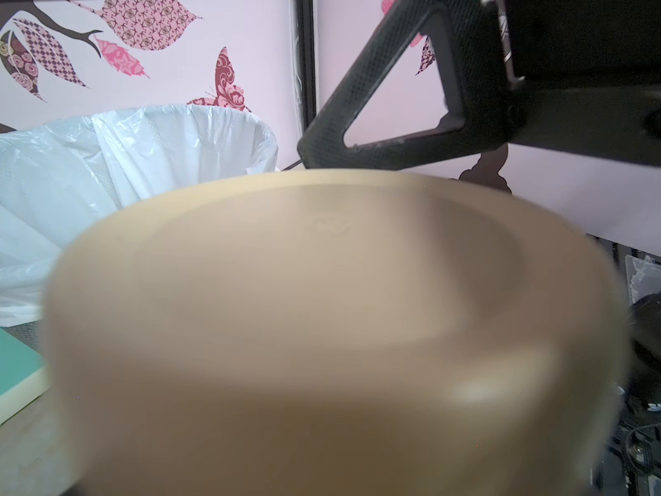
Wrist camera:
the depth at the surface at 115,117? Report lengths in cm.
30.2

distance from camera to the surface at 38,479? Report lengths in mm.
293

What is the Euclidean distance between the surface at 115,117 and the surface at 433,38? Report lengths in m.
0.358

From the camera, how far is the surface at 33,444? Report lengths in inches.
12.4

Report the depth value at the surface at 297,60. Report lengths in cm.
75.5

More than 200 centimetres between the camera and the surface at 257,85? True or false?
false

